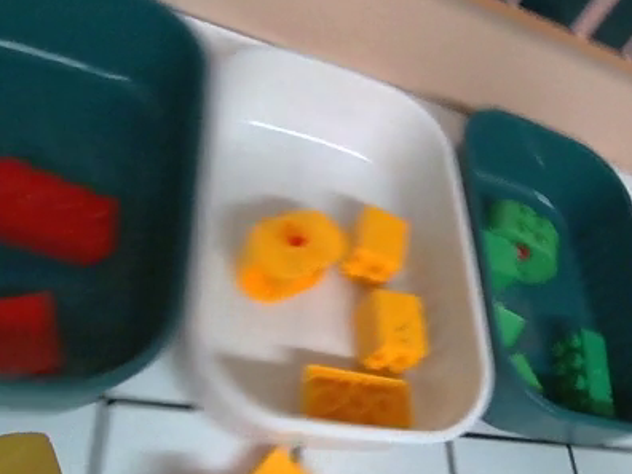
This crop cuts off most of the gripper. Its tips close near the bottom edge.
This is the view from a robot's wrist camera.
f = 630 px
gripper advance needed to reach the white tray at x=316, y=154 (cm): 36
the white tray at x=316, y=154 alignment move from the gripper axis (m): left 0.04; down 0.08
